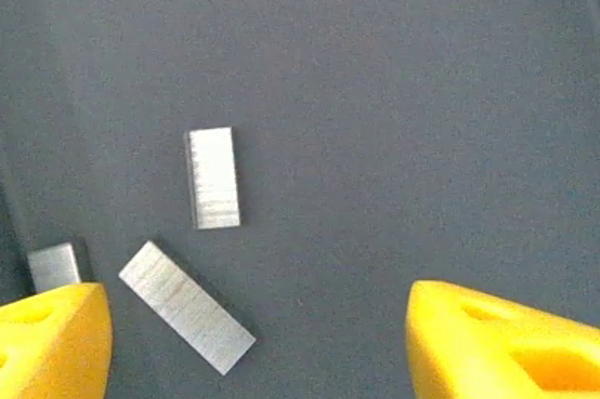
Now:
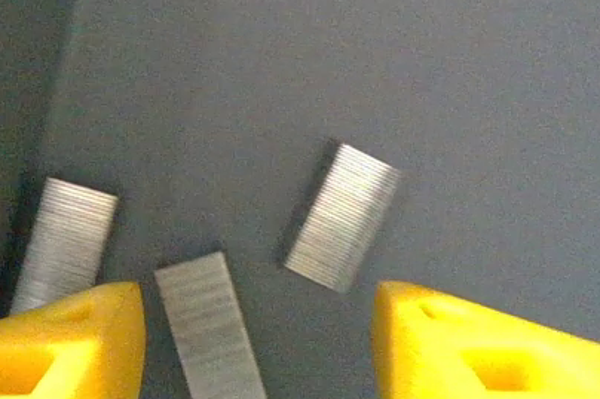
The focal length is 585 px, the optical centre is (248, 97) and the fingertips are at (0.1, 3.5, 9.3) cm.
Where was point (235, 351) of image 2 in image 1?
[195, 297]
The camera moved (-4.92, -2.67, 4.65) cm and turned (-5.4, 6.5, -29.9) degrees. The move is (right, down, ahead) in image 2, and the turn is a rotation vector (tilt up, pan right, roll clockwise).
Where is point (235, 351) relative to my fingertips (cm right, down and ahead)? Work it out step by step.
In image 1: (195, 297)
Lens distortion: small
Corrected for the turn = (195, 297) rotated by (5.4, -6.5, 29.9) degrees = (53, 174)
Parallax in x = 53 − 235 = -182 px
Pixels from centre = 53 − 248 = -195 px
Depth = (focal length × move right − pixels from centre × move ahead) / parallax = (585 × (-4.92) − (-195) × 4.65) / (-182) = (-2878.2 − (-906.75)) / (-182) = -1971.45 / (-182) = 10.8 cm
Right of the camera = (x − centre x) × depth / focal length = (235 − 248) × 10.8 / 585 = -0.2 cm
Down from the camera = (y − centre y) × depth / focal length = (351 − 97) × 10.8 / 585 = 4.7 cm
From the fingertips = (right, down, depth) − fingertips = (-0.2, 4.7, 10.8) − (0.1, 3.5, 9.3) = (-0.3, 1.2, 1.5) cm
If I closed now, would that point be between the fingertips? maybe
